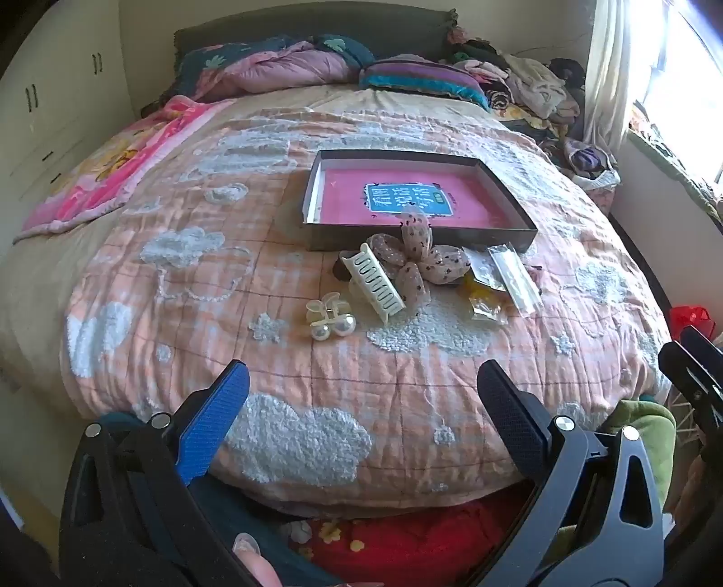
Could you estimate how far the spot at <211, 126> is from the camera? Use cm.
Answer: 70.5
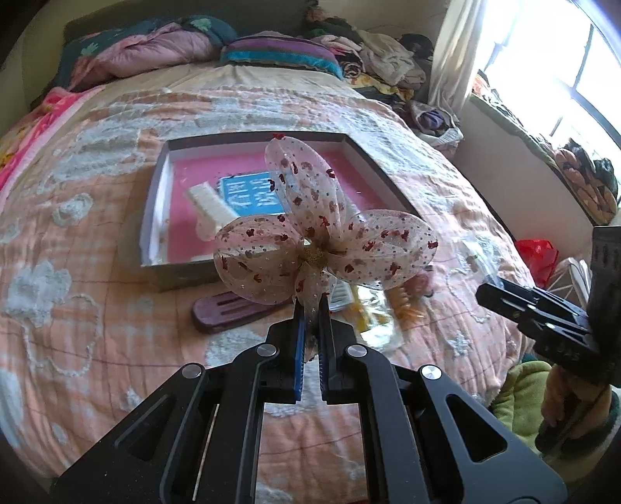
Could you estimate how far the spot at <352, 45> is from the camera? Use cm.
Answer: 119.0
